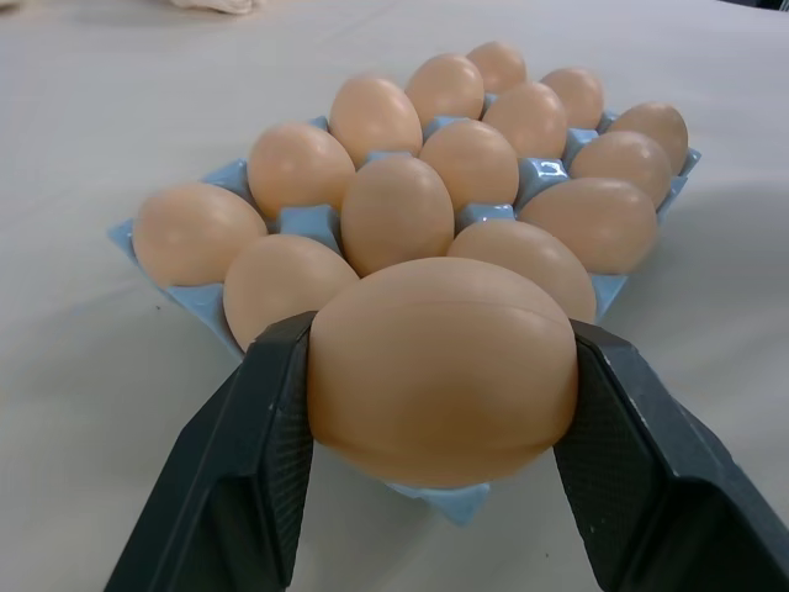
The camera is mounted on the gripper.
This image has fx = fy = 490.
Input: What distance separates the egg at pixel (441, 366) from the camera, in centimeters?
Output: 7.6
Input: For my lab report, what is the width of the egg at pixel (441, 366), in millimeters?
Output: 45
